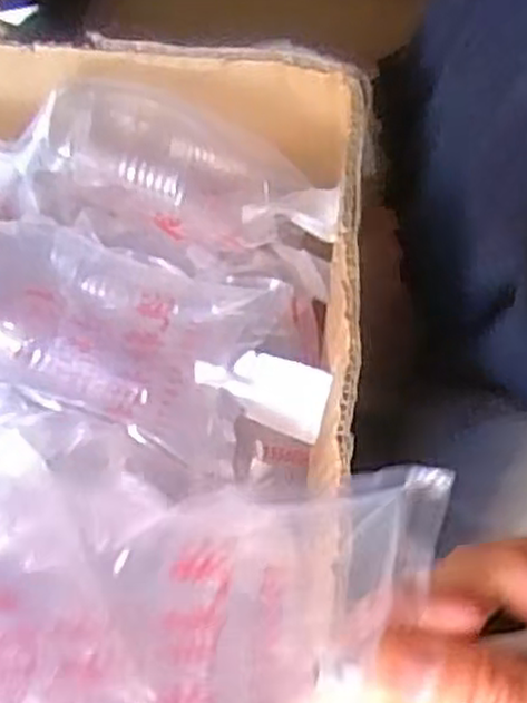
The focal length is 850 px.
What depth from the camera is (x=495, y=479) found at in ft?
1.846

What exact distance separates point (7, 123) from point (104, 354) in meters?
0.143

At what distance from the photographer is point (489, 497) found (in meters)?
0.561

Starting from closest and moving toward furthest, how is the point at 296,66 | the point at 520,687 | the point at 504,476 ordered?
the point at 520,687 < the point at 296,66 < the point at 504,476

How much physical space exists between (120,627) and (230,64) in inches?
10.59

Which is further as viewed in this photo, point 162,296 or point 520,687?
point 162,296

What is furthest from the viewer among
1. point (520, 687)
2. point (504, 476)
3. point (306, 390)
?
point (504, 476)

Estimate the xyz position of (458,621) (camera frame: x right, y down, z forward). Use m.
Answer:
(0.043, 0.060, 0.183)

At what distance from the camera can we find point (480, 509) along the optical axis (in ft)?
1.837

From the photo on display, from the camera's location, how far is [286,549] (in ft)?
0.645

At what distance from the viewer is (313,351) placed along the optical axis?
38.4 centimetres

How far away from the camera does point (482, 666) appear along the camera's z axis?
174 millimetres

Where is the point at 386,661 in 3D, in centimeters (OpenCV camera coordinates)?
(2.6, 6.7, 17.6)

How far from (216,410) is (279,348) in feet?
0.166

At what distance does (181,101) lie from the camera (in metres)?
0.399

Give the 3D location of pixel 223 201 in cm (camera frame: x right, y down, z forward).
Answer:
(-1.8, -6.7, 39.3)

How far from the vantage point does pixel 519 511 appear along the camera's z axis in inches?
21.86

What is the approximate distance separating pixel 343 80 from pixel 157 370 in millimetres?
144

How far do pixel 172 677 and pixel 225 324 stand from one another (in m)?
0.197

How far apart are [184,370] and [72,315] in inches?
2.03

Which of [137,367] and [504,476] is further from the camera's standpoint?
[504,476]

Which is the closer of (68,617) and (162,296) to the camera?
(68,617)

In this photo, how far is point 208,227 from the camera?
39.4cm
